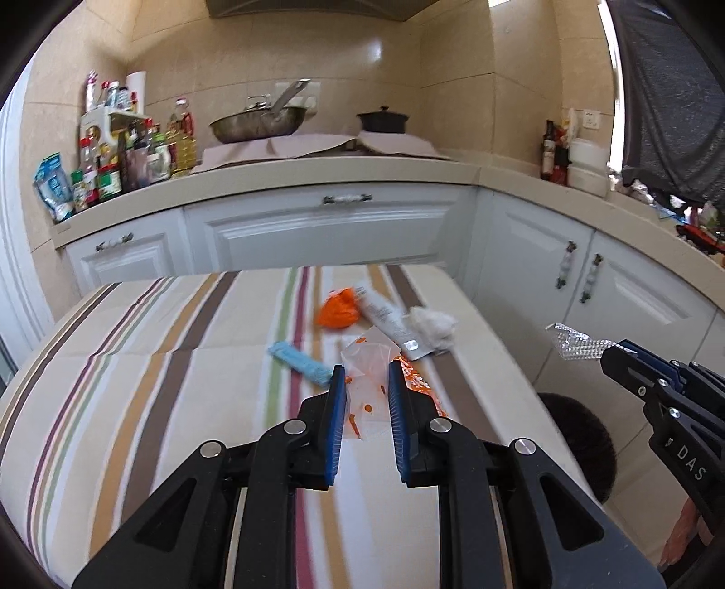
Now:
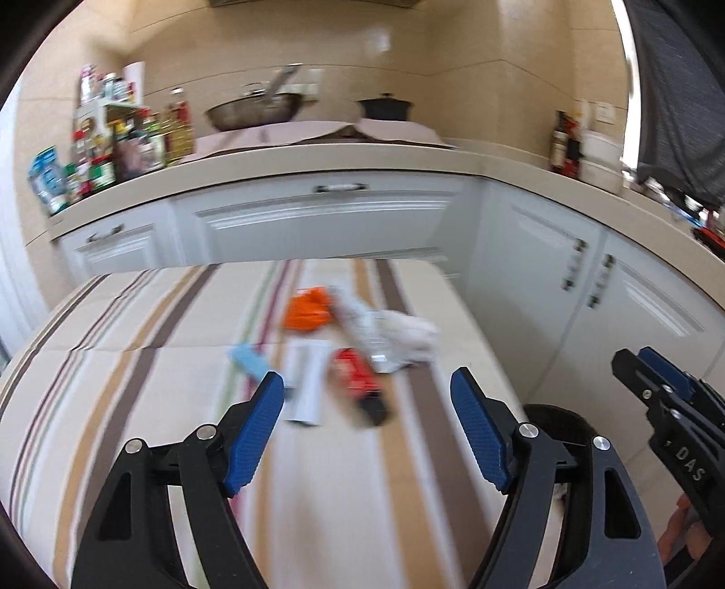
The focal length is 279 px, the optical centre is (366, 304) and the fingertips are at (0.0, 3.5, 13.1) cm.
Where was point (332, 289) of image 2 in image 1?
[359, 291]
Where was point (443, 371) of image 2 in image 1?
[464, 358]
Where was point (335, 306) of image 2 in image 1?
[363, 305]
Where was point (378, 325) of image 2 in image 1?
[404, 321]
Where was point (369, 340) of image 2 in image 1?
[398, 333]
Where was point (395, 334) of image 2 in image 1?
[422, 326]
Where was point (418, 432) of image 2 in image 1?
[451, 413]
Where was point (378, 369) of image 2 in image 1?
[410, 357]
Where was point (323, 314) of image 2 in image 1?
[354, 313]
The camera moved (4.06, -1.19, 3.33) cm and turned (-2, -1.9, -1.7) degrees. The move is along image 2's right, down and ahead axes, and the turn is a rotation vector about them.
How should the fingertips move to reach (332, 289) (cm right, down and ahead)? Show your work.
Match in image 1: (359, 291)
Lens distortion: small
Corrected for the turn = (359, 291) rotated by (2, 1.9, 1.7) degrees = (369, 281)
Parallax in x = 369 - 332 = 37 px
Pixels from centre = 369 - 366 = 3 px
Depth = (focal length * move right - pixels from centre * move ahead) / parallax = (279 * 4.06 - 3 * 3.33) / 37 = (1132.74 - 9.99) / 37 = 1122.75 / 37 = 30.3 cm
Right of the camera = (x - centre x) * depth / focal length = (332 - 366) * 30.3 / 279 = -3.7 cm
Down from the camera = (y - centre y) * depth / focal length = (289 - 304) * 30.3 / 279 = -1.6 cm
Offset = (right, down, depth) - fingertips = (-3.7, -1.6, 30.3) - (0.0, 3.5, 13.1) = (-3.7, -5.1, 17.2) cm
Would the fingertips close on that exact spot? no
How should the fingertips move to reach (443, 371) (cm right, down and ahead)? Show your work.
Match in image 1: (464, 358)
Lens distortion: too large to triangulate
Depth: about 24.3 cm
Right of the camera: about 7.1 cm
Down from the camera: about 6.2 cm
Offset = (right, down, depth) - fingertips = (7.1, 6.2, 24.3) - (0.0, 3.5, 13.1) = (7.1, 2.7, 11.2) cm
Would the fingertips close on that exact spot? no
